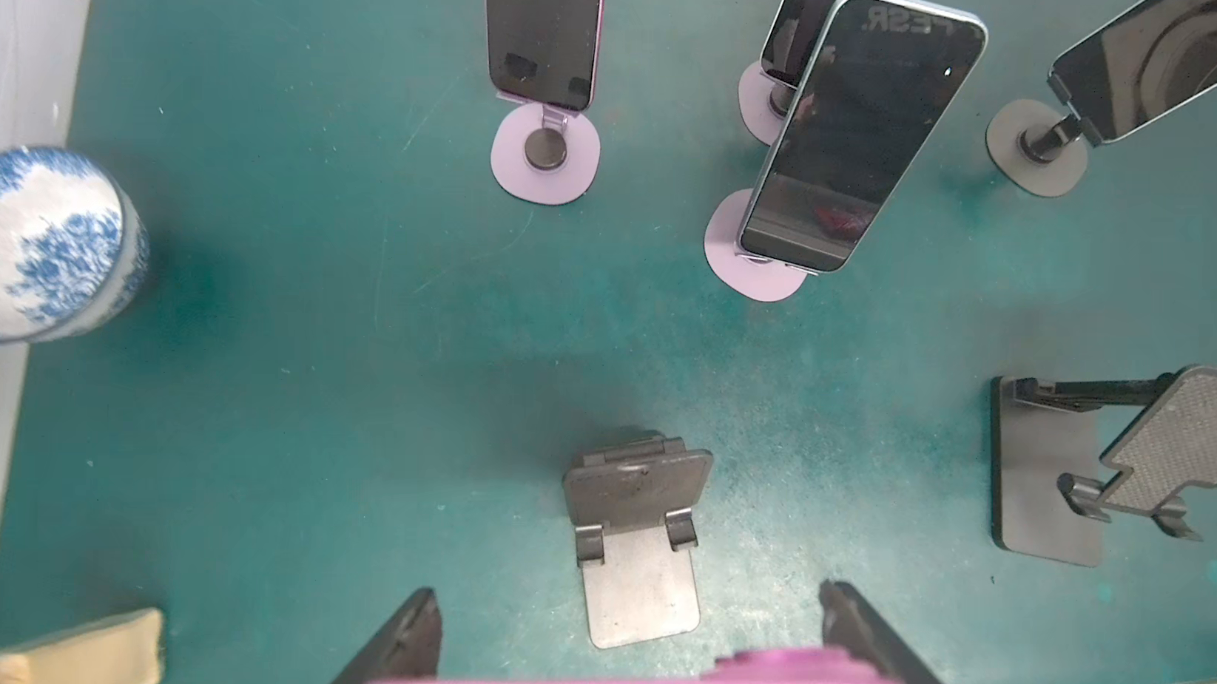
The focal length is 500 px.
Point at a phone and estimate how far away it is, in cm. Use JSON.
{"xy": [894, 56], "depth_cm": 23.0}
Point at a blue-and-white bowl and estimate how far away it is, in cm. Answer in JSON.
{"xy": [55, 275], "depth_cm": 33.3}
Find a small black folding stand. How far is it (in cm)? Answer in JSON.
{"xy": [1200, 438], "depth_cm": 25.9}
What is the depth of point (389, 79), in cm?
39.4
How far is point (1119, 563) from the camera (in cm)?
33.8
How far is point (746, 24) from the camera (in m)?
0.427
